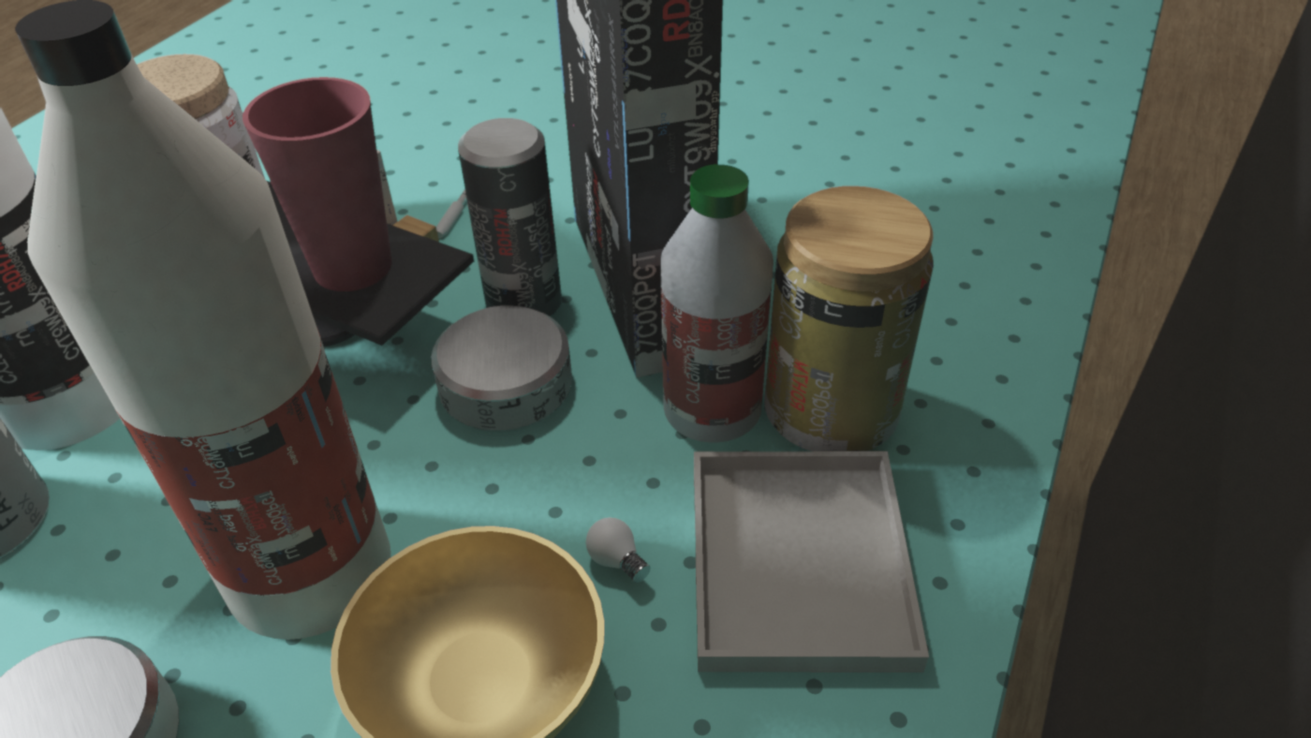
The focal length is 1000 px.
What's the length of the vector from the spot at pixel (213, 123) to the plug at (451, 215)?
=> Approx. 197 mm.
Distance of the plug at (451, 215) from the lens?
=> Approx. 764 mm.
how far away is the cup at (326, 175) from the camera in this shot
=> Approx. 551 mm.
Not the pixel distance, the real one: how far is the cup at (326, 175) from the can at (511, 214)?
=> Approx. 113 mm.
